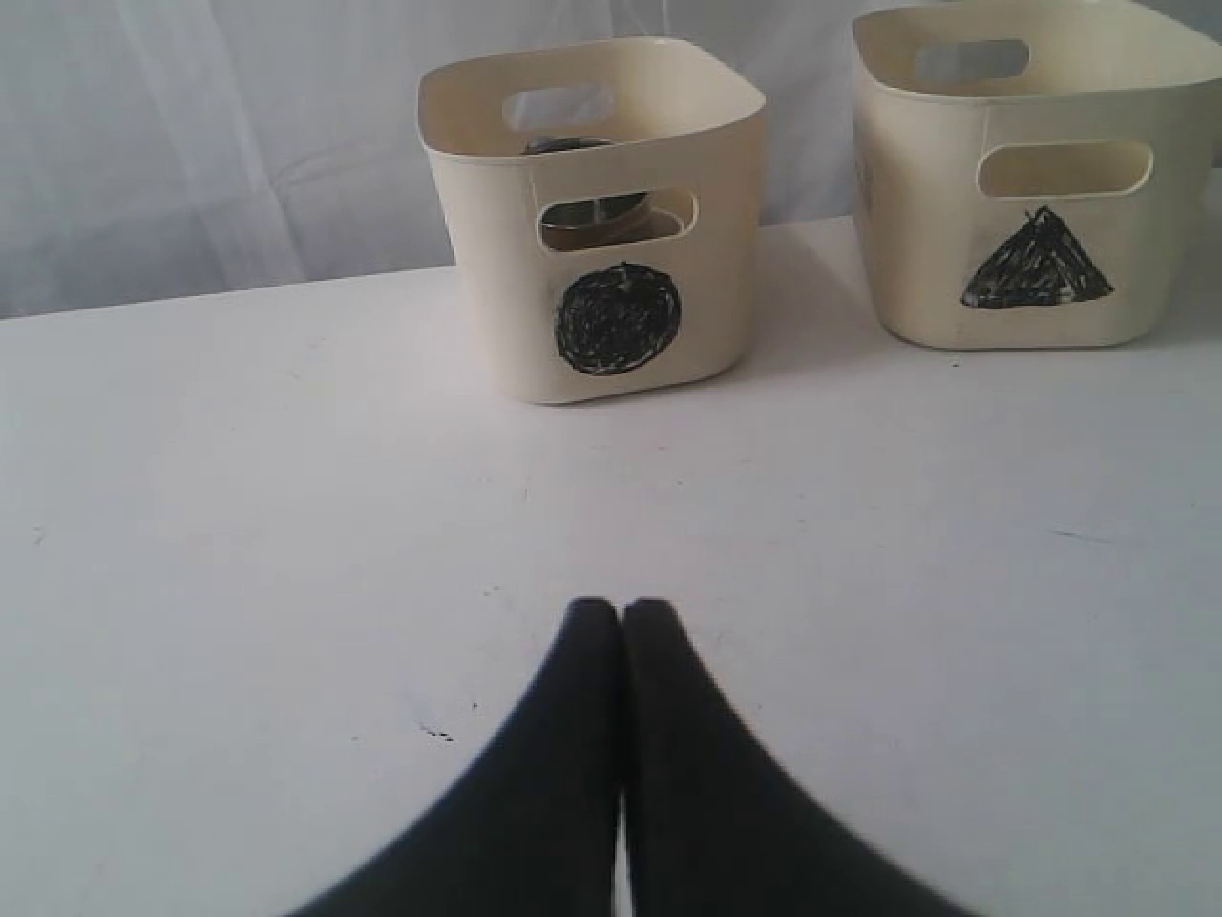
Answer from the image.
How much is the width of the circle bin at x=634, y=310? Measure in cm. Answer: approx. 15.9 centimeters
